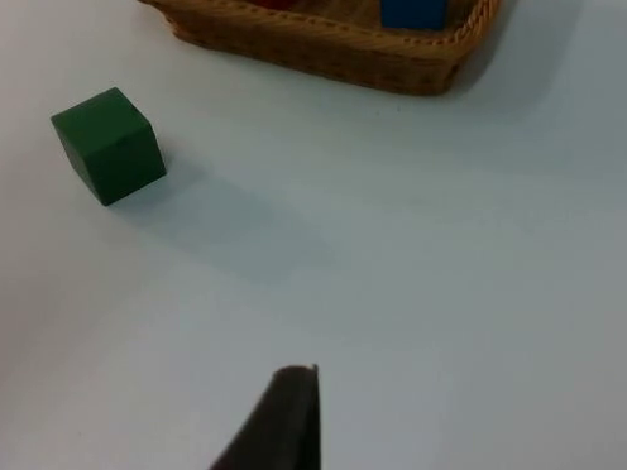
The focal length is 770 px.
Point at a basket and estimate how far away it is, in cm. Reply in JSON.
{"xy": [325, 52], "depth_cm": 56.8}
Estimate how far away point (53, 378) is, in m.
0.441
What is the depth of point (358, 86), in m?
0.591
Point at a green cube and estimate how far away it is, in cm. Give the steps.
Position in the image: (108, 145)
Opposite edges: (89, 98), (133, 192)
Size in the image = sqrt((133 - 89)^2 + (192 - 98)^2) = 104 px
True size ≈ 6.9 cm
Depth = focal length * true size / size in the image = 770 * 6.9 / 104 = 51.1 cm
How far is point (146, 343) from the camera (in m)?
0.453
